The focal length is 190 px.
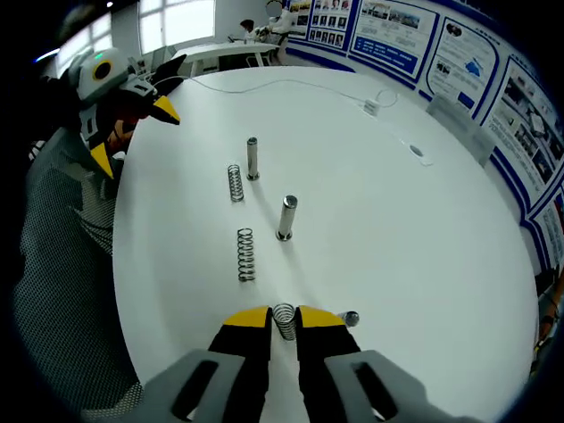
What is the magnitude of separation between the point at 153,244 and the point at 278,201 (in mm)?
158

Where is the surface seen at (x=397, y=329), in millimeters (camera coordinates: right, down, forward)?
(123, 125, 143)

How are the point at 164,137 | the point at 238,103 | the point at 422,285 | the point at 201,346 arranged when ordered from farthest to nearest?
the point at 238,103 > the point at 164,137 > the point at 422,285 > the point at 201,346

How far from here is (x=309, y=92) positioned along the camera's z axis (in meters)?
0.457

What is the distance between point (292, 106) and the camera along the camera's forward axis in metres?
0.382

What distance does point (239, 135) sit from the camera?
0.975 feet

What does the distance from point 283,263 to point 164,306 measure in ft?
0.425

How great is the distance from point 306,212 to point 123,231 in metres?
0.237

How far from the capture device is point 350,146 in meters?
0.309

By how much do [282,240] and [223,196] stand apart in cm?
9.0

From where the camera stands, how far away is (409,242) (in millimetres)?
206

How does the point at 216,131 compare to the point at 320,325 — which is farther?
the point at 216,131

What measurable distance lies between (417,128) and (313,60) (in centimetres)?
340.3

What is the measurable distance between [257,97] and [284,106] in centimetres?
8.3

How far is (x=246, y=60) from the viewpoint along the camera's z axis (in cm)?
173.0

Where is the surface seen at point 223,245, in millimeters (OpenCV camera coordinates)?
(-60, 35, 185)

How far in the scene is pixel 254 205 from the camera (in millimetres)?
217

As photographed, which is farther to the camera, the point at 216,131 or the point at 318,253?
the point at 216,131

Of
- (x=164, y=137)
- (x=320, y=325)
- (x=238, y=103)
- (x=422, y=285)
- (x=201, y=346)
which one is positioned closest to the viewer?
(x=320, y=325)

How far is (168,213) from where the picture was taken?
199 mm

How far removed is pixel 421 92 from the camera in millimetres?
1336

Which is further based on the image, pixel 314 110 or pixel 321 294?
pixel 314 110

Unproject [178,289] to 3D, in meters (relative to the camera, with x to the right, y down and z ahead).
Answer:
(-0.101, 0.075, 0.153)
